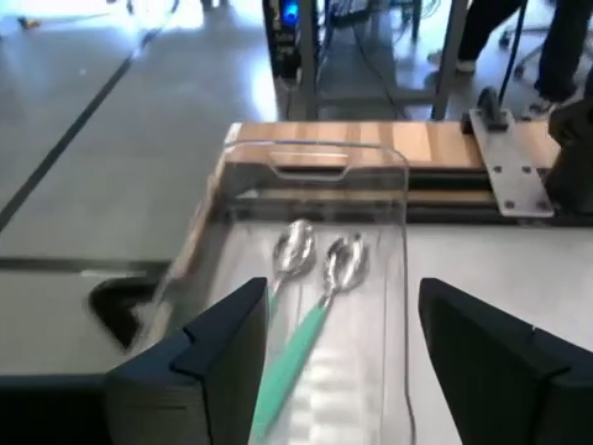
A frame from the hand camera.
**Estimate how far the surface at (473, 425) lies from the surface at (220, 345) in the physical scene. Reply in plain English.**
They're about 5.3 cm apart.

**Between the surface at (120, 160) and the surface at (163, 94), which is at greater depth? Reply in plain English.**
the surface at (163, 94)

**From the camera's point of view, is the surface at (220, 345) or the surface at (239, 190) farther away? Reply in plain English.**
Looks like the surface at (239, 190).

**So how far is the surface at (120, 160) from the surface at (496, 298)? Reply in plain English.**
Close to 173.5 cm.

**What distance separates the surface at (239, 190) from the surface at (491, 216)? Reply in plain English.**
approx 24.9 cm

